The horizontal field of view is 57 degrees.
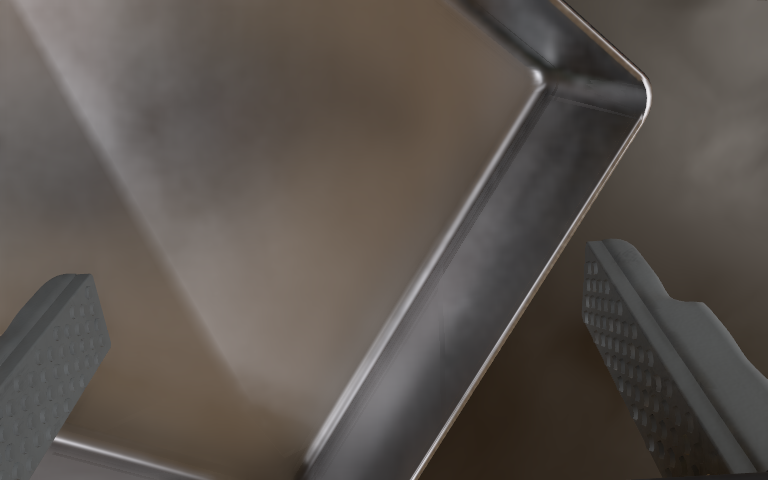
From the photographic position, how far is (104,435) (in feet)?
0.750

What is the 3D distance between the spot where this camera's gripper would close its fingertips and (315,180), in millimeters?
72

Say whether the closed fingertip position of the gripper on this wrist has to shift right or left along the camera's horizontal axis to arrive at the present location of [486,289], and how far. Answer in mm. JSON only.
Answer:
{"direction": "right", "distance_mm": 43}

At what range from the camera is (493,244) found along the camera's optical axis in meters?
0.234

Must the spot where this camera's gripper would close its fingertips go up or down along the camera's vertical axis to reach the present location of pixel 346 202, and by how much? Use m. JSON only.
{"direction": "up", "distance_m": 0.025}

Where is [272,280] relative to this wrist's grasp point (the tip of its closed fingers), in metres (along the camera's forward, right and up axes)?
(0.070, -0.027, -0.001)

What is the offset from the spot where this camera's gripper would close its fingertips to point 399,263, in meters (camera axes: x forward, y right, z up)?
(0.087, 0.015, 0.004)

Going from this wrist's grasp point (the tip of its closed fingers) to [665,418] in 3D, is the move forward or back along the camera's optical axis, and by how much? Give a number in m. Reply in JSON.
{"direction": "back", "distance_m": 0.048}

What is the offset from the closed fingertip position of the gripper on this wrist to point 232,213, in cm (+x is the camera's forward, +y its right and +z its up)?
(5.7, -3.7, 2.1)

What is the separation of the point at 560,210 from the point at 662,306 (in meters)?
0.089

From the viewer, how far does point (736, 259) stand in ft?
1.069

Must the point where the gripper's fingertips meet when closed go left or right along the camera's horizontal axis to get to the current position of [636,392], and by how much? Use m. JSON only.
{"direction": "right", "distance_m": 0.055}

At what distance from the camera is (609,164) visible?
0.208m

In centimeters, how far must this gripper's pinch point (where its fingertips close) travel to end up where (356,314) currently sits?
8.8

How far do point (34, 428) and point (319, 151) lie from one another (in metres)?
0.121

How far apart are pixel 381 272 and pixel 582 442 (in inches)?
5.73

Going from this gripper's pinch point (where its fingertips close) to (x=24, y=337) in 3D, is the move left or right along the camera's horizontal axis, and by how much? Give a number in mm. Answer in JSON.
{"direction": "left", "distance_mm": 59}

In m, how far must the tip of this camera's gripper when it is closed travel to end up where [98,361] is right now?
0.056

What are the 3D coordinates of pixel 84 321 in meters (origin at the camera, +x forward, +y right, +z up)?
(0.155, -0.066, -0.018)

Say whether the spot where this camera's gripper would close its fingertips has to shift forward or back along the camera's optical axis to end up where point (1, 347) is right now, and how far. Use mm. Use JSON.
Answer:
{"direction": "back", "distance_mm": 32}
